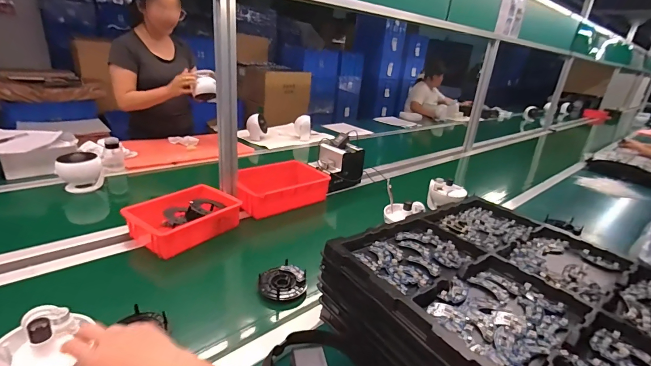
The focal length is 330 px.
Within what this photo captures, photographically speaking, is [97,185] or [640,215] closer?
[97,185]

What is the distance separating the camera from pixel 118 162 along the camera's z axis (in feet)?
3.973

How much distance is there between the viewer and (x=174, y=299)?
0.933 metres

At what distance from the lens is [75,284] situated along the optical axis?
30.17 inches

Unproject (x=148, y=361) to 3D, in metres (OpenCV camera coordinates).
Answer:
(-0.207, 0.208, 0.388)

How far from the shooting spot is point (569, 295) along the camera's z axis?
1.753 feet

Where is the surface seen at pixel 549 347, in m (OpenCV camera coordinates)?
(0.293, 0.216, 0.435)

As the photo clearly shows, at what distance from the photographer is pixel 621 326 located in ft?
1.535

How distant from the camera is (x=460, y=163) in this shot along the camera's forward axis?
201.7 centimetres

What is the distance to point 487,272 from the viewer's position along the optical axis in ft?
1.932

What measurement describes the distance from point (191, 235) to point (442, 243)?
22.30 inches

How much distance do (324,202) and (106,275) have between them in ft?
2.109

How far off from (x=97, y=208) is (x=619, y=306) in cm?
137.1

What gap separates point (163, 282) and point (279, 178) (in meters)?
0.478

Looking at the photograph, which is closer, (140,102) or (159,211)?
(159,211)

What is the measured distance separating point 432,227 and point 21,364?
695mm

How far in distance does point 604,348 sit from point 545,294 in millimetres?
103

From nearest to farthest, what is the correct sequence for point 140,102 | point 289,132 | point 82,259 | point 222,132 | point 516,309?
point 516,309 → point 82,259 → point 222,132 → point 140,102 → point 289,132

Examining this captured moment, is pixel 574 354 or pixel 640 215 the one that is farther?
pixel 640 215

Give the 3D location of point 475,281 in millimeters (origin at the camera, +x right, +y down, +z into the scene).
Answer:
(253, 167, 560)

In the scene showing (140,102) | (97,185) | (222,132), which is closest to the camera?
(222,132)

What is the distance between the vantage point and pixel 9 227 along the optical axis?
0.967 m

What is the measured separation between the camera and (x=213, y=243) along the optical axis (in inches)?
37.21
